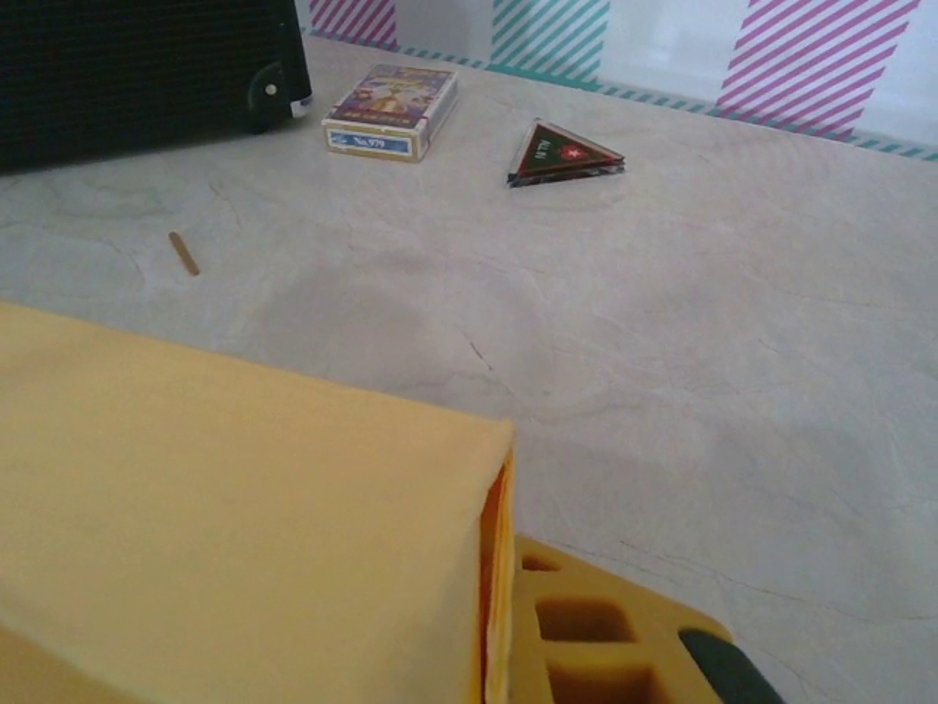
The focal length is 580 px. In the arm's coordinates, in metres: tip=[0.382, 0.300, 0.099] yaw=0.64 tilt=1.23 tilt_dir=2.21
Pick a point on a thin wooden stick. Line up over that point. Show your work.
Thin wooden stick: at (182, 251)
Where the gripper would land: (468, 703)
Offset right in the picture ≈ -0.140 m
Offset up in the picture ≈ 0.194 m
Picture right, in the arm's axes = (cos(yaw), sin(yaw)) = (cos(0.64), sin(0.64)) = (0.802, 0.597)
Picture up, in the arm's axes = (-sin(yaw), cos(yaw)) = (-0.597, 0.802)
Move = offset right × picture right + offset up × picture up = -0.140 × (0.802, 0.597) + 0.194 × (-0.597, 0.802) = (-0.228, 0.072) m
Target = tip + move = (0.382, 0.300) + (-0.228, 0.072) = (0.154, 0.372) m
Length of the move = √((-0.228)² + 0.072²) = 0.239 m
Lined up to begin with (within 0.02 m)? 0.239 ≥ 0.02, so no
